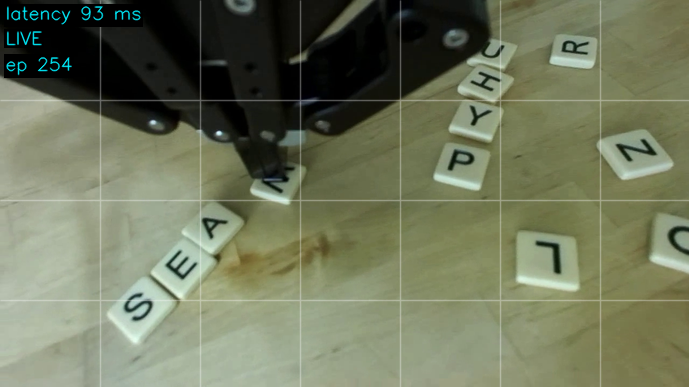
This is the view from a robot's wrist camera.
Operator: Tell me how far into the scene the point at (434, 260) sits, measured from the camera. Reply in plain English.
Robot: I'd estimate 14.2cm.
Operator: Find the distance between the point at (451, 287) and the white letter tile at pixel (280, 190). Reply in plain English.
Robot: Around 7.9cm.
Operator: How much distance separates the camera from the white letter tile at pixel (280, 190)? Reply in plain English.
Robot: I'd estimate 16.8cm.
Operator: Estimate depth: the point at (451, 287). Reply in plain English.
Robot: Roughly 13.6cm.
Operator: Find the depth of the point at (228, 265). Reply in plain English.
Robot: 15.3cm, roughly.
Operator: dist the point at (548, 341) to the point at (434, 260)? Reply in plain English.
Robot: Estimated: 4.2cm.
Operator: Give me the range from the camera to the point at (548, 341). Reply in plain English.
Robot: Roughly 12.2cm from the viewpoint.
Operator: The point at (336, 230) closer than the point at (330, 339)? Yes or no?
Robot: no
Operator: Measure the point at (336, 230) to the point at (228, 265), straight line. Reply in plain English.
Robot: Roughly 4.3cm.
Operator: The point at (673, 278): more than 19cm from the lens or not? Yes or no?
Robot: no
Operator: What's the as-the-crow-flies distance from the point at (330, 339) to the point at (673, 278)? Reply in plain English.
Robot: My estimate is 11.3cm.
